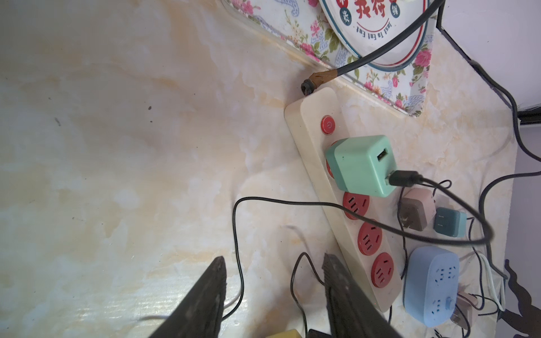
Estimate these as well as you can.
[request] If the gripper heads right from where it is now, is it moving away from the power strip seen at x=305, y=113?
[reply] no
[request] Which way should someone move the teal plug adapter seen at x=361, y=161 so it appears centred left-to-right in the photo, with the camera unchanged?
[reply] left
